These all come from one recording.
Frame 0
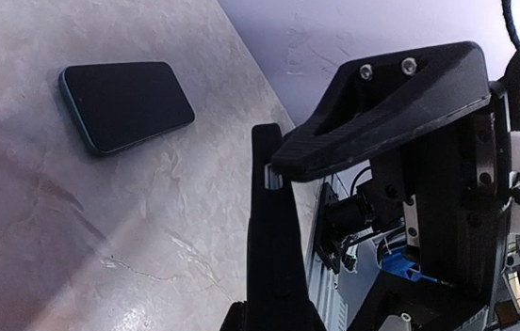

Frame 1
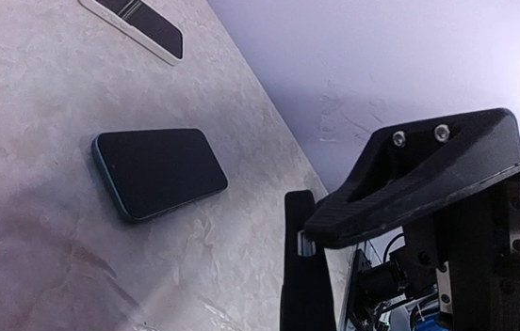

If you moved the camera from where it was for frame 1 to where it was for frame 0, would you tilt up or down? down
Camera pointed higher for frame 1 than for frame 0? yes
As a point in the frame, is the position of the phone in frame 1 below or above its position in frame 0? below
